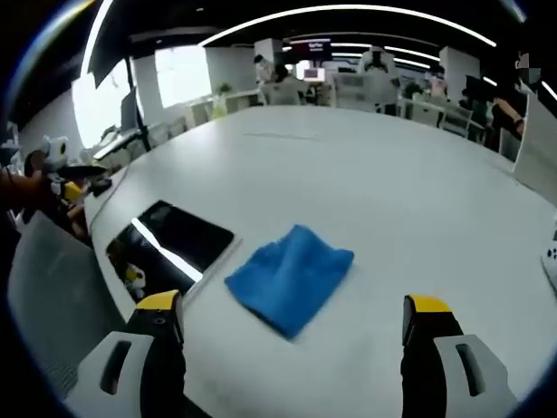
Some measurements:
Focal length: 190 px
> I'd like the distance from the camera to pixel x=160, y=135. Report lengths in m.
Estimated at 4.031 m.
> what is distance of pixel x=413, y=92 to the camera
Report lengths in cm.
Approximately 228.2 cm.
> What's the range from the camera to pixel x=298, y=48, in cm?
236.1 cm, roughly.
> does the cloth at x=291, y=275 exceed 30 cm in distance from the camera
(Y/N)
N
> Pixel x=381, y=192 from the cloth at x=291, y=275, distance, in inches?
I'd say 8.6 in.
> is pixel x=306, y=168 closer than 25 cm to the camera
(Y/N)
N
